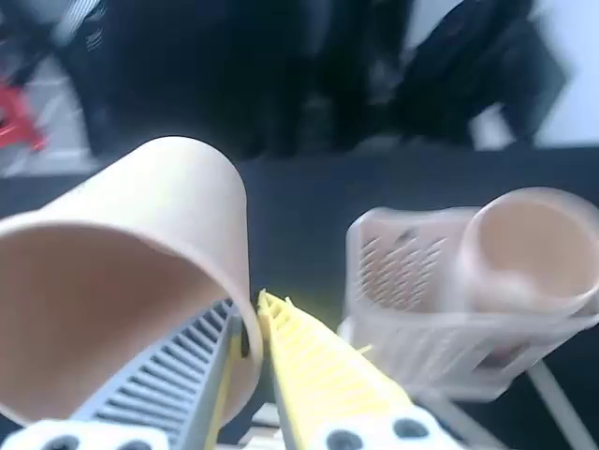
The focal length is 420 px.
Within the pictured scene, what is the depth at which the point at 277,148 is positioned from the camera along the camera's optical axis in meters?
0.831

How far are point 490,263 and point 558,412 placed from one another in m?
0.152

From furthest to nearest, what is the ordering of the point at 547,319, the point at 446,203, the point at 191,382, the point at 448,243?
1. the point at 446,203
2. the point at 448,243
3. the point at 547,319
4. the point at 191,382

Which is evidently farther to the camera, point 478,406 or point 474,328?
point 478,406

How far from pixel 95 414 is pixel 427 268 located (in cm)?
31.4

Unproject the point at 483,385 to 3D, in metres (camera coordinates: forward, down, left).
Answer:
(0.355, 0.138, -0.162)

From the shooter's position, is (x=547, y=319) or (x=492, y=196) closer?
(x=547, y=319)

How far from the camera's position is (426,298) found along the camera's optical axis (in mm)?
384

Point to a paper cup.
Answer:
(123,254)

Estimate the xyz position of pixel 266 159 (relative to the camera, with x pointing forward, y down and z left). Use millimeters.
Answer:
(545, -76, 29)

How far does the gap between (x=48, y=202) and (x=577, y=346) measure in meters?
0.605

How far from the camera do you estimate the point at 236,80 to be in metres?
0.720

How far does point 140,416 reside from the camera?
75 mm

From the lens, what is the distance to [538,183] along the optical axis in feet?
1.601

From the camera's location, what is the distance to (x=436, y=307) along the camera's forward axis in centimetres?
38.8

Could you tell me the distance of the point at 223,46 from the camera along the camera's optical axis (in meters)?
0.672

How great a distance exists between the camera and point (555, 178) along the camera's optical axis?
490mm

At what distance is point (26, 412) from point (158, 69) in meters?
0.681
